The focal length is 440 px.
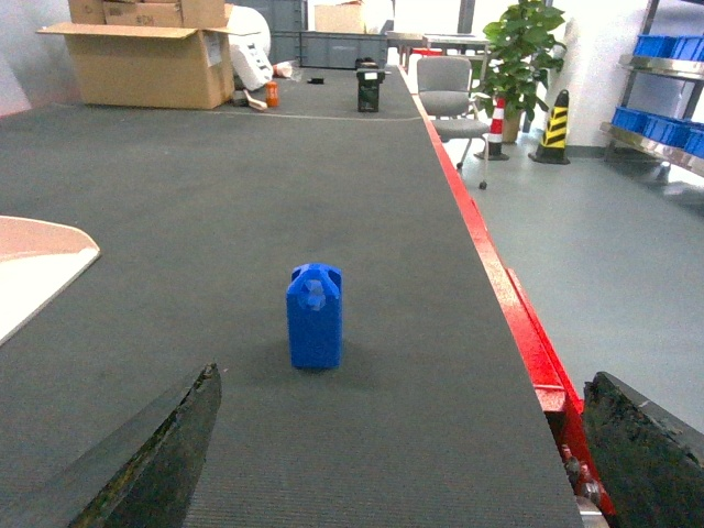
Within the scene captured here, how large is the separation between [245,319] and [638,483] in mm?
434

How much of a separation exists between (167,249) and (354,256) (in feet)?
0.87

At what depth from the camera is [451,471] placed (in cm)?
32.2

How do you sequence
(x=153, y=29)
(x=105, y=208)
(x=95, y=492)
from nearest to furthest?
1. (x=95, y=492)
2. (x=105, y=208)
3. (x=153, y=29)

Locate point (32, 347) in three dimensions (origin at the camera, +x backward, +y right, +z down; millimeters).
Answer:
(-427, -321, 72)

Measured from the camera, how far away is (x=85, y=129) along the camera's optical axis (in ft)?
3.96

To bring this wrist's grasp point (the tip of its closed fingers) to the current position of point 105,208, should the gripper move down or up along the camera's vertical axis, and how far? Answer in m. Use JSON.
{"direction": "up", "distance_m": 0.134}

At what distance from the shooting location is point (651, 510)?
7.9 cm

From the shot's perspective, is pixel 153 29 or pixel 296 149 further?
pixel 153 29

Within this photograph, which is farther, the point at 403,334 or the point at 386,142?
the point at 386,142

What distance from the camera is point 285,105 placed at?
1618 mm

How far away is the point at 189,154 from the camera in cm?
103.3

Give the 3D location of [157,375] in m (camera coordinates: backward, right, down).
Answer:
(-0.400, -0.185, 0.093)

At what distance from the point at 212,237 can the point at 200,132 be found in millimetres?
688

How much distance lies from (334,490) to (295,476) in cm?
3.1

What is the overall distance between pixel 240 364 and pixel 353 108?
4.580 ft

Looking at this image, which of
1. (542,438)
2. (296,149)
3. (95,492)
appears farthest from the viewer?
(296,149)

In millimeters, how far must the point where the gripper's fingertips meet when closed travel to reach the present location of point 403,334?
364

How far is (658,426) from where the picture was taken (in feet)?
0.26

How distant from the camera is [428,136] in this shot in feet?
4.05

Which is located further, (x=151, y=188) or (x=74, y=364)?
(x=151, y=188)

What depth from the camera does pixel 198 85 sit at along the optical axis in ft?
4.78

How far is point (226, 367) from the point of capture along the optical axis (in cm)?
41.0

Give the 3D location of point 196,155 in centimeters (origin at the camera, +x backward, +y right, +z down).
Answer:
(-102.6, -38.3, -27.8)

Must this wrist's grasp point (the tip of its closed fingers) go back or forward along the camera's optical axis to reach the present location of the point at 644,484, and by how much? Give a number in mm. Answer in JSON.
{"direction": "back", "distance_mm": 21}

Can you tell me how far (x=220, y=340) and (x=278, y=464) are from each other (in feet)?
0.54

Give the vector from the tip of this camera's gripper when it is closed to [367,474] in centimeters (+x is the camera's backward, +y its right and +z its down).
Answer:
(-21.8, -0.3, 12.4)
